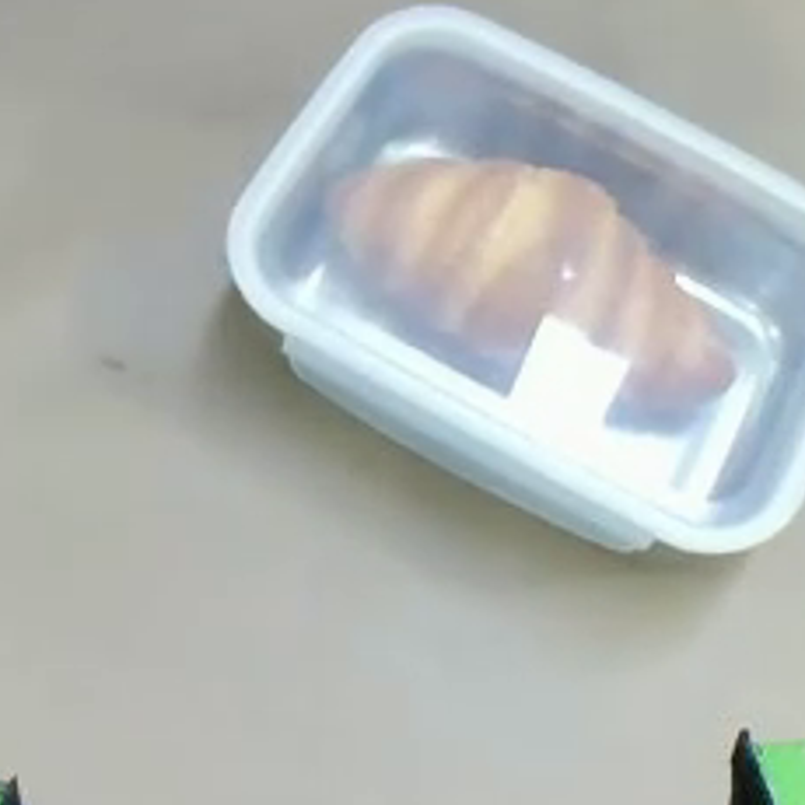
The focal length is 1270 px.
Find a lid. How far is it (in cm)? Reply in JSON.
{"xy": [607, 299], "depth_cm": 40.5}
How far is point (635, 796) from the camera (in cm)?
38.3
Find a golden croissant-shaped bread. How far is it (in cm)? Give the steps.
Location: (488, 246)
Endpoints: (331, 211), (715, 322)
Apparent size = √((715 - 331)² + (322 - 211)²) = 400 px
Actual size ≈ 13.4 cm
Distance from the camera = focal length × actual size / apparent size = 1270 × 13.4 / 400 = 42.5 cm
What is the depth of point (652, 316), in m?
0.409
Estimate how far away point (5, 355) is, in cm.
42.1
